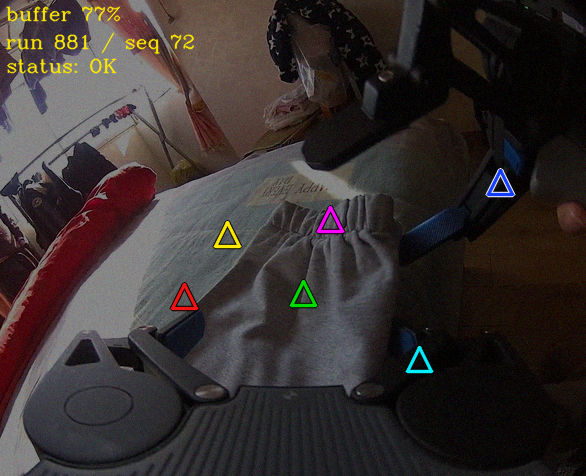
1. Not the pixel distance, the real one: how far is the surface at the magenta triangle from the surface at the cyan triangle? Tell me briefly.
It comes to 5.7 inches.
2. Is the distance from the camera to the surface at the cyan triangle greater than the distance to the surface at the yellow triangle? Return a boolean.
false
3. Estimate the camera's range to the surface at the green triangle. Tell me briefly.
Its depth is about 7.2 inches.
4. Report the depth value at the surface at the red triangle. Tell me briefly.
About 10.6 inches.
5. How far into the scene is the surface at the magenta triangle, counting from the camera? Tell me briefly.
About 8.1 inches.
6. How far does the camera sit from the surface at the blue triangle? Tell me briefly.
The camera is 4.0 inches from the surface at the blue triangle.
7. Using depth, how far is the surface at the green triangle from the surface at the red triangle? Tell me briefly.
Looks like 5.9 inches.
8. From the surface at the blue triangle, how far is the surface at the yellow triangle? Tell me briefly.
Just about 11.7 inches.
